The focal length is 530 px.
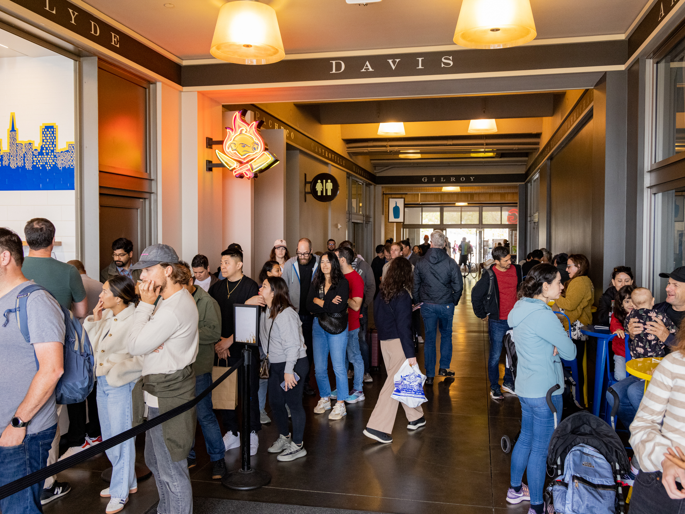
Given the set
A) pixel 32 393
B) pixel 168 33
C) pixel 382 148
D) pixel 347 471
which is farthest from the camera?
pixel 382 148

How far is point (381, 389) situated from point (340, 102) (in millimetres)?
8292

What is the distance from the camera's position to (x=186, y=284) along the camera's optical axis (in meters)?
3.56

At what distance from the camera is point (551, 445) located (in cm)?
280

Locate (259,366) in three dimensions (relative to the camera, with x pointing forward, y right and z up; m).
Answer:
(4.55, -0.71, -0.94)

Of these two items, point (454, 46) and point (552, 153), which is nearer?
point (454, 46)

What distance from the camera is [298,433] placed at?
4109 mm

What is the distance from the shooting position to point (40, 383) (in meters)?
2.28

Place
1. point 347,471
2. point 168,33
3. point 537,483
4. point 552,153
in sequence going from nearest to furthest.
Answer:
point 537,483 < point 347,471 < point 168,33 < point 552,153

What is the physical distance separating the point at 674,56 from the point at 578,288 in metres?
2.40

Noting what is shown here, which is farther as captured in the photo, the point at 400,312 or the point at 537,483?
the point at 400,312

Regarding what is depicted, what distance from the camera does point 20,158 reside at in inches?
236

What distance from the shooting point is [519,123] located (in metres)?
13.6

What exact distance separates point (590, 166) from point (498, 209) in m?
17.0

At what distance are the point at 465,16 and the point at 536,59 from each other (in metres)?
2.38

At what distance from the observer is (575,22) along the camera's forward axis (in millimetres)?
5609

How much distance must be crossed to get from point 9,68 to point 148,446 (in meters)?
5.14

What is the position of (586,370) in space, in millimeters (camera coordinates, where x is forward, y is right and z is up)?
(5386, 2485, -1160)

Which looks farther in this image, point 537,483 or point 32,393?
point 537,483

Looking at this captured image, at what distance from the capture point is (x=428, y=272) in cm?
597

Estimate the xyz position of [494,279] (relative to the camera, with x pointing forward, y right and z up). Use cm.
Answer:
(572, 165, -24)

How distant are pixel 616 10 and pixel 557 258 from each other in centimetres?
321

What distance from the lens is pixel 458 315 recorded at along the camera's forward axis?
12.5 metres
